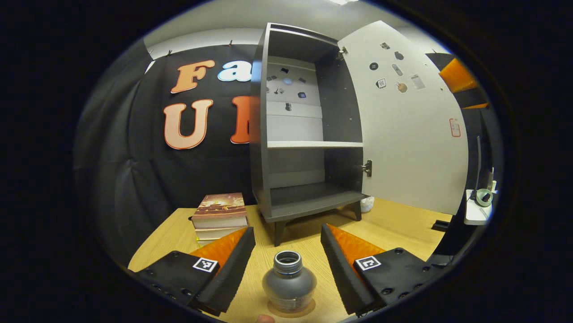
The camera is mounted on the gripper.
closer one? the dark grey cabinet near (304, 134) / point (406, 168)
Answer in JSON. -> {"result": "point (406, 168)"}
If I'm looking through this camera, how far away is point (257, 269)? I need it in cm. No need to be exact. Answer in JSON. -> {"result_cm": 26}
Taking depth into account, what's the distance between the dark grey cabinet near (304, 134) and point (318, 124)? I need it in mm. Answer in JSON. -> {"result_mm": 101}
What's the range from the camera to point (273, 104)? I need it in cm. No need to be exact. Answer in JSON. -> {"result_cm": 61}
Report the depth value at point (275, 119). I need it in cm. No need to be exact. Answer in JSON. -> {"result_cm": 62}
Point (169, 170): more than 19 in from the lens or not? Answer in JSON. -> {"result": true}
